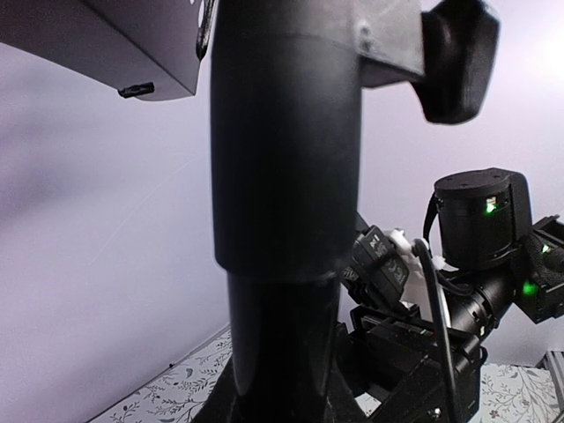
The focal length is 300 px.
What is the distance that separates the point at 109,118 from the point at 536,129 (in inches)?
28.47

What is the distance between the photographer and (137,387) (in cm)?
43.1

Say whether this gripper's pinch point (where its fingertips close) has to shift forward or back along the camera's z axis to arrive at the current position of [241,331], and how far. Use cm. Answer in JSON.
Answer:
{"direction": "back", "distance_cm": 4.8}

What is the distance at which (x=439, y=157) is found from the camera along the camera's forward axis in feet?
1.663

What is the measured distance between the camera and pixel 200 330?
22.75 inches

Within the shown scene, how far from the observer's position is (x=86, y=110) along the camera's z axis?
1.093 feet

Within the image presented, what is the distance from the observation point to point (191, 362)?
1.663ft

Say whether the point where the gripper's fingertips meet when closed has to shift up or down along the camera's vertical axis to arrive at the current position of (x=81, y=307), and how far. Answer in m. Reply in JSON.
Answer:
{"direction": "down", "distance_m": 0.090}

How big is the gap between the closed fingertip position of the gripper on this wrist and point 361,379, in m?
0.133

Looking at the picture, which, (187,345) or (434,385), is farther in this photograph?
(187,345)

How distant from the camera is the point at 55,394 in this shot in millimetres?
293

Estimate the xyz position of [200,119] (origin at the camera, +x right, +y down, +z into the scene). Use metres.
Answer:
(-0.144, -0.160, 0.518)

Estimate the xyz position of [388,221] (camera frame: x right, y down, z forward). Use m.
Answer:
(0.219, 0.028, 0.579)

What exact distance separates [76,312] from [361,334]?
37.9cm

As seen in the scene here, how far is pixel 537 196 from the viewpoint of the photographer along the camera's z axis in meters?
0.427

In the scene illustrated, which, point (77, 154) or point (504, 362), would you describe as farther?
point (504, 362)

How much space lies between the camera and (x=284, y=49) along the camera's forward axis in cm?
3.3

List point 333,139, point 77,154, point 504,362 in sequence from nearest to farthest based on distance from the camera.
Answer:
point 333,139
point 77,154
point 504,362

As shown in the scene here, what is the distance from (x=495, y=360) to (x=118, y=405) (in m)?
0.727

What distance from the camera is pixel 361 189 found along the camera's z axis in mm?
593

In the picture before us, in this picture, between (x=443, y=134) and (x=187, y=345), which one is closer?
(x=443, y=134)

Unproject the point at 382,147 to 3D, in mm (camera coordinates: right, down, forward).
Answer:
(202, -117, 557)

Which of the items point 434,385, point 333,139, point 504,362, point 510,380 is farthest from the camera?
point 504,362

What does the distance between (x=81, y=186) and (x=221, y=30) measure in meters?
0.402

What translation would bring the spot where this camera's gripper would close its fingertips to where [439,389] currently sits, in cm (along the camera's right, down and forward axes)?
(7.1, 2.9, 1.1)

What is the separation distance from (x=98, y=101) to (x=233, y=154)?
16.43 inches

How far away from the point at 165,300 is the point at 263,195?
20.58 inches
